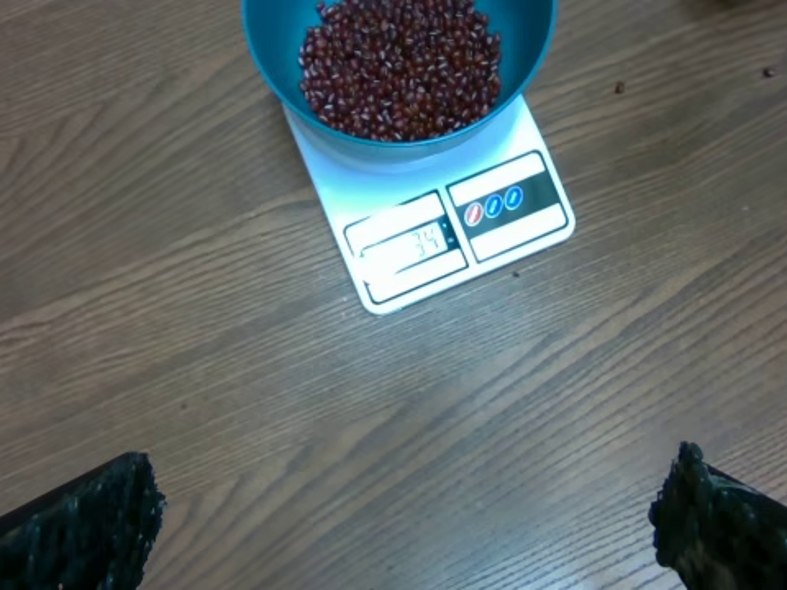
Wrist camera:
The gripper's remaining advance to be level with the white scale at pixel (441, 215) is 27 centimetres.
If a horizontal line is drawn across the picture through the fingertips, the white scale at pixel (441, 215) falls above it.
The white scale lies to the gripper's right.
